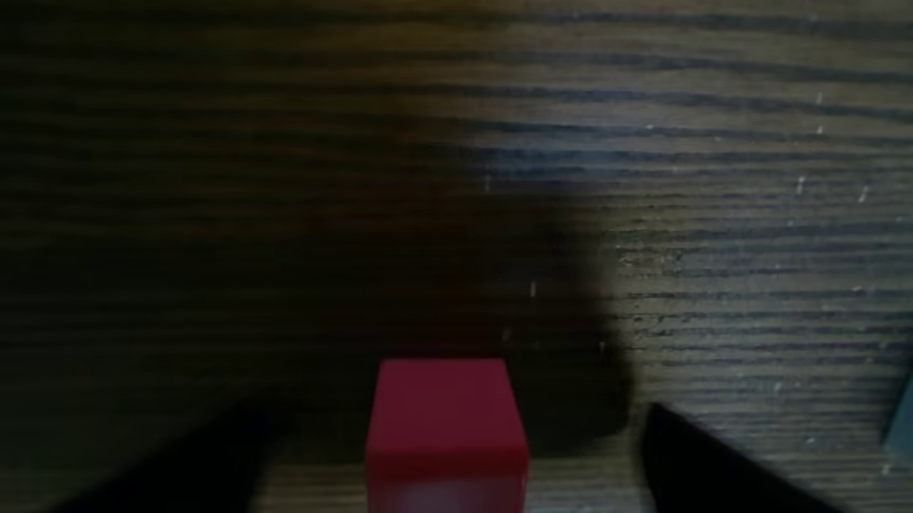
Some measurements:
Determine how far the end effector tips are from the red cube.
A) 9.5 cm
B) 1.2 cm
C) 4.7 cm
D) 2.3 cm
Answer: D
